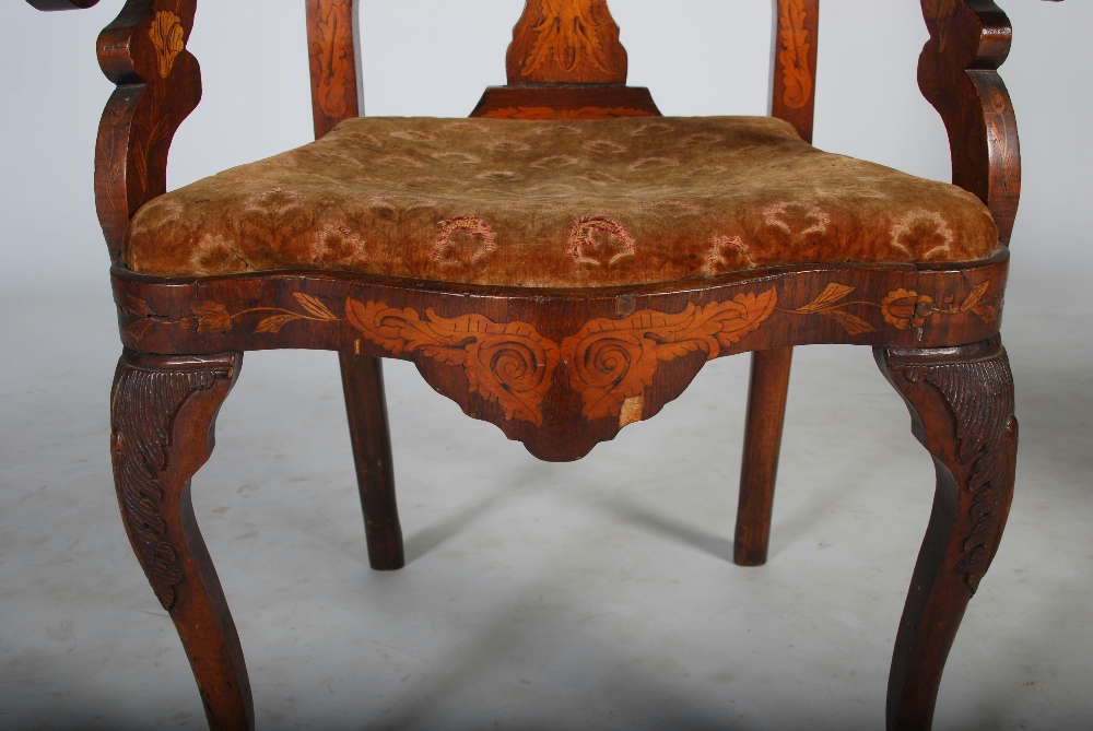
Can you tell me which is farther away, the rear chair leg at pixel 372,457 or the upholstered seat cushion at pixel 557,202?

It would be the rear chair leg.

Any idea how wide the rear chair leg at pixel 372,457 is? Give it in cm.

roughly 3.2 cm

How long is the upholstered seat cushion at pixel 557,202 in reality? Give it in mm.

I'd say 545 mm.

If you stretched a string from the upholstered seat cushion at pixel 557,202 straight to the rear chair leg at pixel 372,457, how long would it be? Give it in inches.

It's about 19.7 in.

